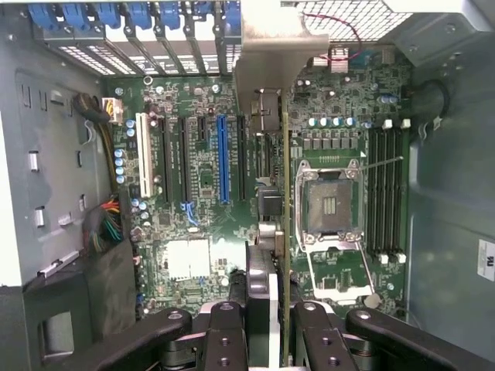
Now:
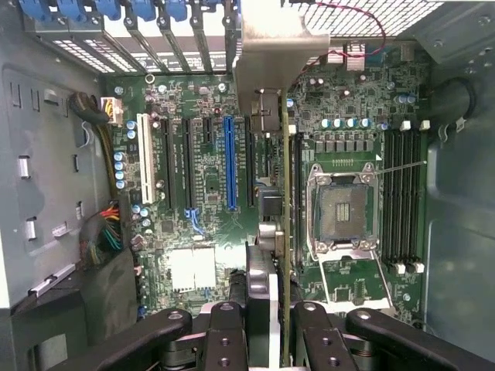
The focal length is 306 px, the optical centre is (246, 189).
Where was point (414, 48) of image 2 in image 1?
[394, 52]
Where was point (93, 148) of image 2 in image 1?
[95, 144]
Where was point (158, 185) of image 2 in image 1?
[156, 180]
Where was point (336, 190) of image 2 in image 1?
[323, 185]
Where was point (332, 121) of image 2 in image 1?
[318, 120]
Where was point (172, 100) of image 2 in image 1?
[169, 100]
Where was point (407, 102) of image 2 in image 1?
[389, 102]
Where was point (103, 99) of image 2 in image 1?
[104, 99]
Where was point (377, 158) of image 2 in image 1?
[362, 154]
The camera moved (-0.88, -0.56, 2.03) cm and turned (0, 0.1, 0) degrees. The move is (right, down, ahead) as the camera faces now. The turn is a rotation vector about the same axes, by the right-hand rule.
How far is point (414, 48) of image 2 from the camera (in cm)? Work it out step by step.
In image 1: (394, 52)
Lens distortion: small
Corrected for the turn = (394, 52) rotated by (0, -0.1, 0) degrees = (393, 52)
Disparity in x = 393 − 414 = -21 px
Pixels from centre = 393 − 246 = 147 px
Depth = (focal length × move right − pixels from centre × move ahead) / disparity = (306 × (-0.88) − 147 × 2.03) / (-21) = (-269.28 − 298.41) / (-21) = -567.69 / (-21) = 27.0 cm
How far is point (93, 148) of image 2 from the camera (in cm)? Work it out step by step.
In image 1: (95, 144)
Lens distortion: small
Corrected for the turn = (95, 144) rotated by (0, -0.1, 0) degrees = (94, 144)
Disparity in y = 144 − 148 = -4 px, too small to triangulate
Depth ≈ 27.5 cm
